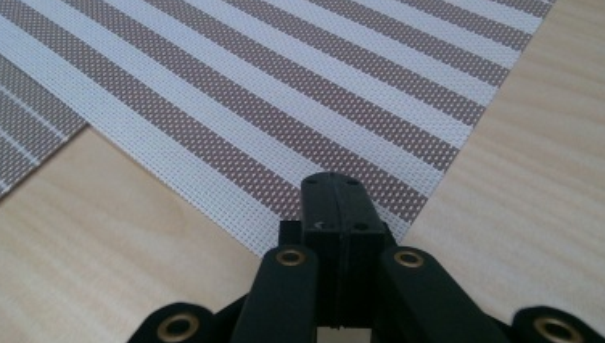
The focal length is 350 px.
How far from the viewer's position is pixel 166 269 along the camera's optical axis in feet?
0.363

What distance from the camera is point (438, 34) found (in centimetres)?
15.4

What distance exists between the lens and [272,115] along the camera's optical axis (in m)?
0.136

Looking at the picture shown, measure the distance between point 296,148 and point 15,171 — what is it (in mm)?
106

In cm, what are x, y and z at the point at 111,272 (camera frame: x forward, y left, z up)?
(11.1, 6.2, -3.3)

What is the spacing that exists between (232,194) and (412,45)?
99 mm

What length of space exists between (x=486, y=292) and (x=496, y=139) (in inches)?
2.19

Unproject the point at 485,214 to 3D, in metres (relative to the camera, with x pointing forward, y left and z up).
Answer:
(0.116, -0.060, -0.014)

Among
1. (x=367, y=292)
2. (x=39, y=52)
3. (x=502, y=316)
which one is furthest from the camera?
(x=39, y=52)

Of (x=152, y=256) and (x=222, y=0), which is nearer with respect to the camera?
(x=152, y=256)

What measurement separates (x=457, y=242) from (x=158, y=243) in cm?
9.7

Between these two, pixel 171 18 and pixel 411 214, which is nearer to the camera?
pixel 411 214

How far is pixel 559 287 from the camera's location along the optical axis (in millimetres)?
105

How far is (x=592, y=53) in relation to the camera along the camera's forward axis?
0.480ft

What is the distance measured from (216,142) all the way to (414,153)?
2.88 inches

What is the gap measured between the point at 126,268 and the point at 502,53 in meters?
0.166

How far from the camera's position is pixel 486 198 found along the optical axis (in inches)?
4.66

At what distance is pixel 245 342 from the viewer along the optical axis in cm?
5.0

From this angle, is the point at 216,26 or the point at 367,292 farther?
the point at 216,26

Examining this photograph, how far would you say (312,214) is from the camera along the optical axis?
79 millimetres

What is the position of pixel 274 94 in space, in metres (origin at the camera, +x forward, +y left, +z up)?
(0.141, 0.011, 0.031)

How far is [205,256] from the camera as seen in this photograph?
112 mm

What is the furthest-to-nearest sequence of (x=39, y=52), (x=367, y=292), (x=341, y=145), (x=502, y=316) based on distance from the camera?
(x=39, y=52)
(x=341, y=145)
(x=502, y=316)
(x=367, y=292)
